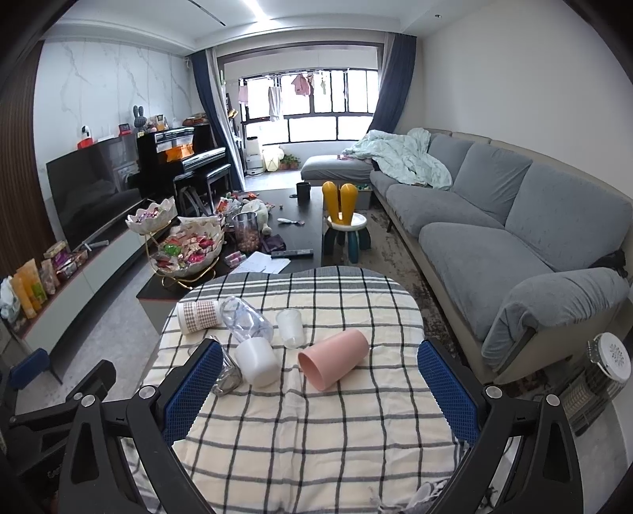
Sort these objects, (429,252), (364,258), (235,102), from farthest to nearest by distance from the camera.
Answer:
(235,102), (364,258), (429,252)

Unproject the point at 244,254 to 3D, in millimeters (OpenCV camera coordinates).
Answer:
(-283, -65, 880)

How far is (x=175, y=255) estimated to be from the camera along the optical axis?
29.30 inches

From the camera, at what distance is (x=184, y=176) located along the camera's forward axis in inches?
82.92

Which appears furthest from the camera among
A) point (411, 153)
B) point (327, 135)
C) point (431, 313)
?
point (327, 135)

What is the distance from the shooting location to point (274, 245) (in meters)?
0.961

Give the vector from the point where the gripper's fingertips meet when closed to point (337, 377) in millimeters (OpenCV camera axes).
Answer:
(25, 126, 223)

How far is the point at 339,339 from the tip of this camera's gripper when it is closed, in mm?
267

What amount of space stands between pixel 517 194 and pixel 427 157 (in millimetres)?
1125

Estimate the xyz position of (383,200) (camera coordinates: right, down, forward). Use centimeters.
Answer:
(53.8, -60.8, 196.8)

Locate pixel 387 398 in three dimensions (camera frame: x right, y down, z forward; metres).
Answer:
(0.109, 0.204, 0.347)

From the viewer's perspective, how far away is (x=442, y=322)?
107.2 cm

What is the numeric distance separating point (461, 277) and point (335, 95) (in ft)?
14.328

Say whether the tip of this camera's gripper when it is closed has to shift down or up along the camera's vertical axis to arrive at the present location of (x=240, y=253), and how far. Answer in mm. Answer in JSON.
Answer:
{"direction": "up", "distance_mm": 110}

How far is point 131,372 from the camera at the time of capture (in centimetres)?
85.5

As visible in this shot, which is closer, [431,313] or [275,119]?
[431,313]

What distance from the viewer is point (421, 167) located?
178.6 centimetres

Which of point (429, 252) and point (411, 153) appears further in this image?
point (411, 153)

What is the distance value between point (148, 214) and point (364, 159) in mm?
2272

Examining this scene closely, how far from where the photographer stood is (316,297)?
56.2 cm

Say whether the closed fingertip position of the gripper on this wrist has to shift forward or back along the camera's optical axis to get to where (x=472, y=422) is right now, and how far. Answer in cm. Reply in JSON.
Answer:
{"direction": "back", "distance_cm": 7.2}

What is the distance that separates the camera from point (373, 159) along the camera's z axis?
223.2 centimetres

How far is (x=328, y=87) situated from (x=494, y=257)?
4230 millimetres

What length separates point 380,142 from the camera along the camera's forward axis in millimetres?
2346

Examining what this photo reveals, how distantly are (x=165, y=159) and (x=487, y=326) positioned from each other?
280.5 cm

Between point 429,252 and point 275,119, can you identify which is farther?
point 275,119

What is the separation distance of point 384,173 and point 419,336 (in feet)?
6.076
